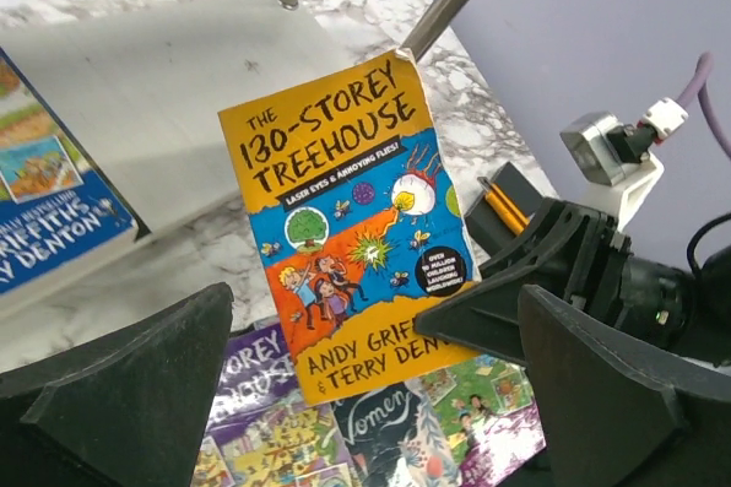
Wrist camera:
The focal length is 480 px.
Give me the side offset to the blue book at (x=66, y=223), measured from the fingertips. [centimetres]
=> Left 20.0 cm
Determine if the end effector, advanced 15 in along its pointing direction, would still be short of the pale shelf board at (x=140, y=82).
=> No
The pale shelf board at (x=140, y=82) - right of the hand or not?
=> No
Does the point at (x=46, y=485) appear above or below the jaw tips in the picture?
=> Below
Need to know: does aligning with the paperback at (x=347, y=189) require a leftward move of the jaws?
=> Yes
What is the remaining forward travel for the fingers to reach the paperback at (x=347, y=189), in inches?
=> 5.2 in
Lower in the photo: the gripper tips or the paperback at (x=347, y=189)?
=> The gripper tips
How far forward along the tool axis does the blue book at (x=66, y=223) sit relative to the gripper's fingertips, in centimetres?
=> 11.6 cm
